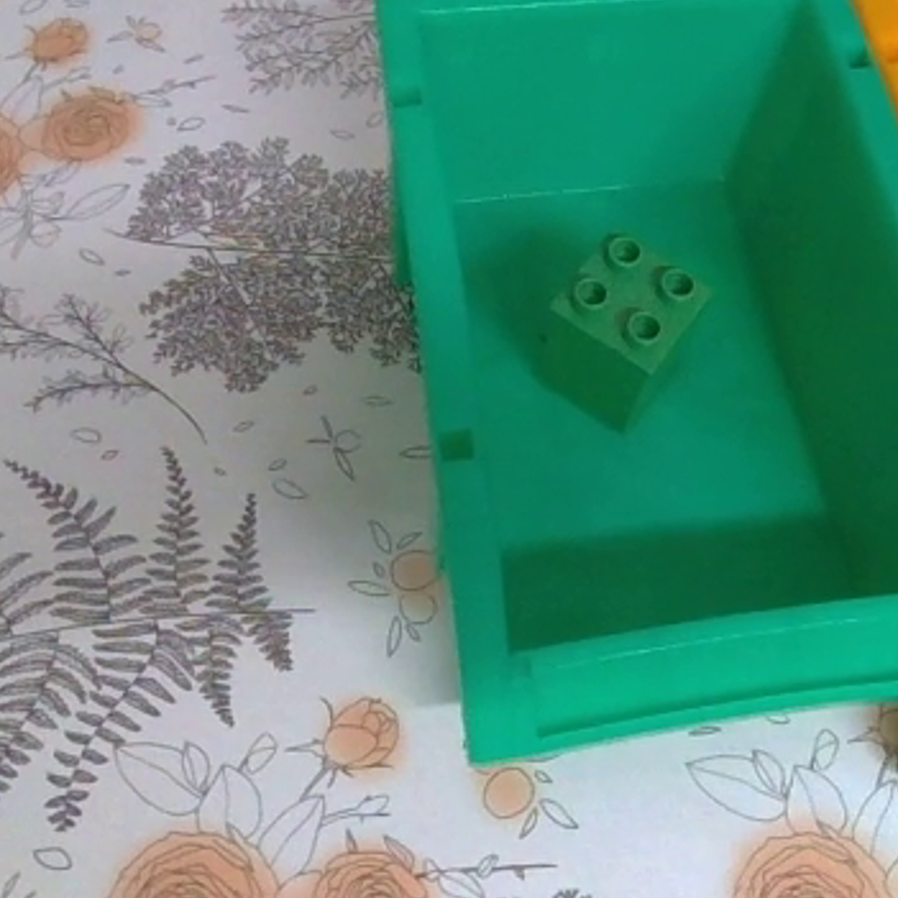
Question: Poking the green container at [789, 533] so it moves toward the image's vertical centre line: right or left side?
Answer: Right.

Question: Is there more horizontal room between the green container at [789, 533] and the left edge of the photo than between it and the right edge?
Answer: Yes.

